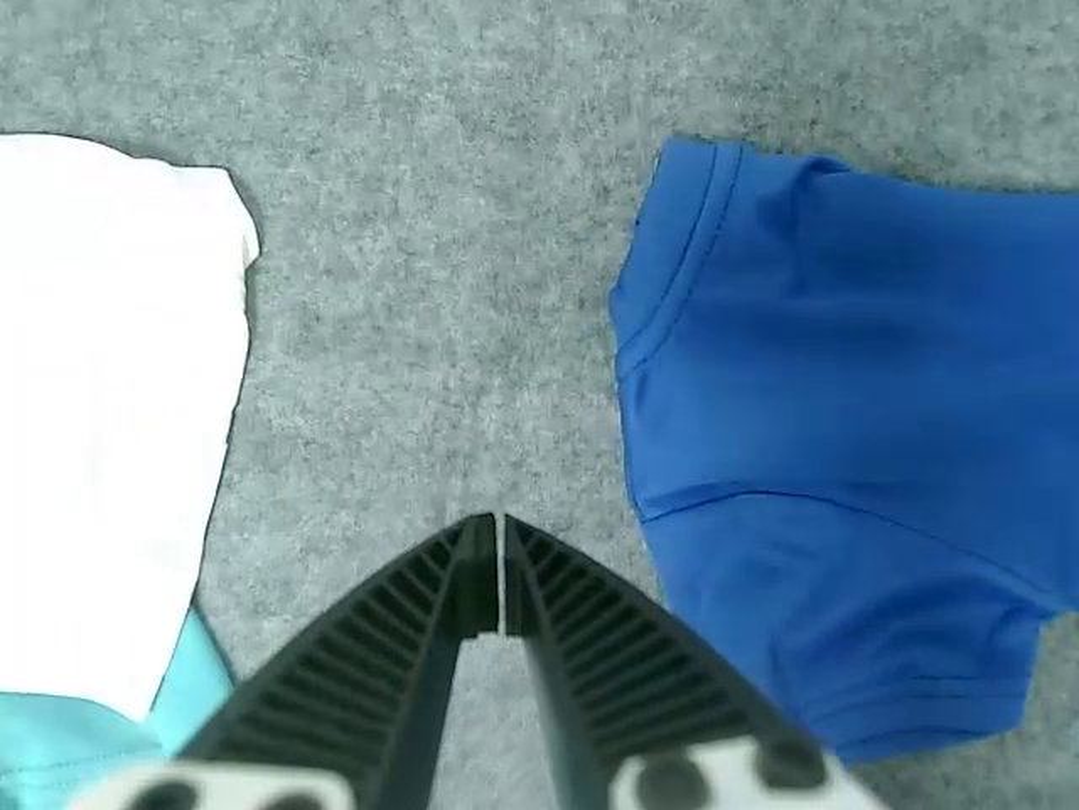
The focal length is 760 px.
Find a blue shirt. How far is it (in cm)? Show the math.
Position in the image: (843, 422)
Endpoints: (844, 164), (844, 758)
Size in the image = 758 − 164 = 594 px
Physical size ≈ 19.7 cm
Depth = focal length × physical size ÷ size in the image = 760 × 19.7 ÷ 594 = 25.2 cm
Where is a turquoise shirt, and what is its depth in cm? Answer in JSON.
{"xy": [51, 751], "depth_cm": 26.5}
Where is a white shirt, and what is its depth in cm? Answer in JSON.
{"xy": [101, 388], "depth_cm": 26.2}
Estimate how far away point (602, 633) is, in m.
0.100
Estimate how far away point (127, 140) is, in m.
0.275
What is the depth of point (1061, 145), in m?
0.256
